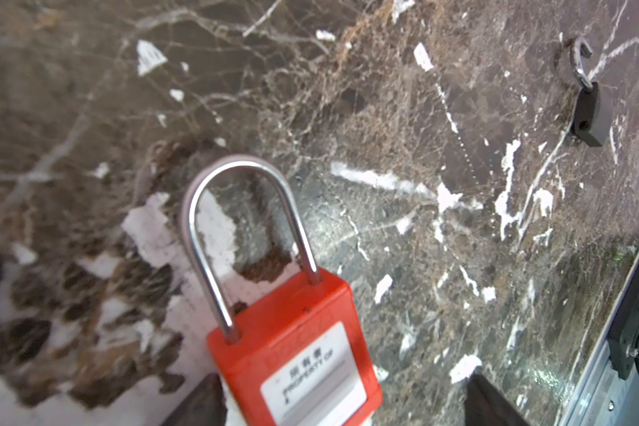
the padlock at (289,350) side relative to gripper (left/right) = left
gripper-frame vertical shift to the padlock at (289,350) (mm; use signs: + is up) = 15
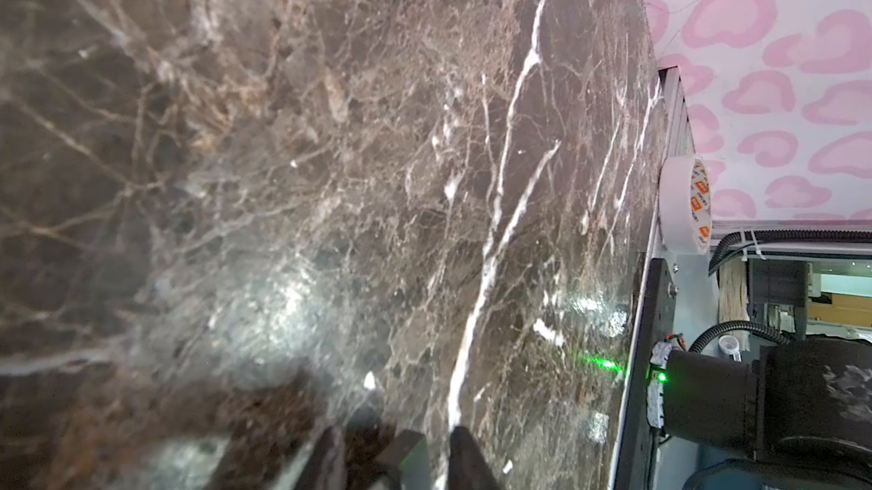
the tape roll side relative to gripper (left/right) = right
